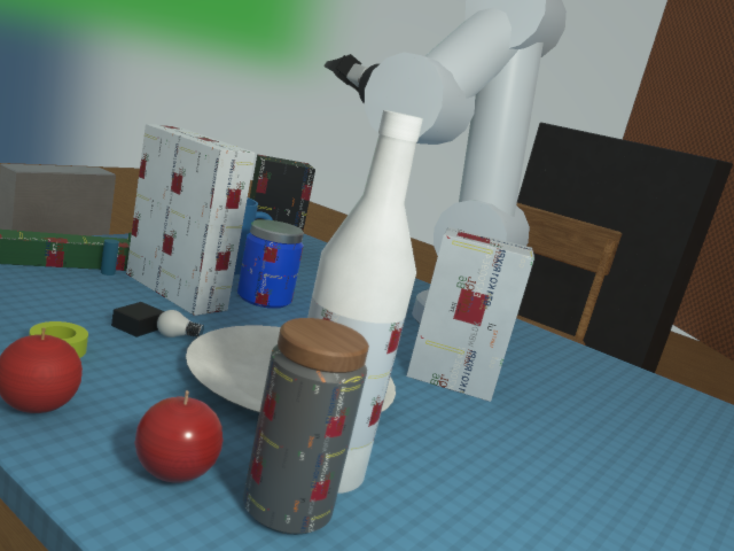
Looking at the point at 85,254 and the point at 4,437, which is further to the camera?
the point at 85,254

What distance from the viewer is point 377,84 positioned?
84.2 cm

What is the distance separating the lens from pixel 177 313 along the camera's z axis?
0.75 metres

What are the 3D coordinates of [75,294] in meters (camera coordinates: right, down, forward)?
(-0.362, 0.024, 0.814)

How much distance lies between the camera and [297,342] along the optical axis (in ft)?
1.47

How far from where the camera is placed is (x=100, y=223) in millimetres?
2509

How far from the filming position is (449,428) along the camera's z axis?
703 mm

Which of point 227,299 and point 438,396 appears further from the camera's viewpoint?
point 227,299

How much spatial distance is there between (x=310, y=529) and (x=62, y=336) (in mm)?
360

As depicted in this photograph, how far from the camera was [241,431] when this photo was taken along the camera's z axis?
0.60m

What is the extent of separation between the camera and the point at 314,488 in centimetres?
47.0

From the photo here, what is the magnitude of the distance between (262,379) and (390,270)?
0.27m

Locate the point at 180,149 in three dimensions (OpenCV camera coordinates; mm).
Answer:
(-233, -157, 827)

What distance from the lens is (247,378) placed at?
69.6cm

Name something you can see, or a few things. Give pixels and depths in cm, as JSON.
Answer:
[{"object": "bulb", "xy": [178, 325], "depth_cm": 74.4}, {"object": "box", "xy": [188, 217], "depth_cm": 82.8}]

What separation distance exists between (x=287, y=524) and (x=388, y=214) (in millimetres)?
234

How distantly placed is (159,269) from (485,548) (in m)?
0.55

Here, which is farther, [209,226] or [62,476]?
[209,226]
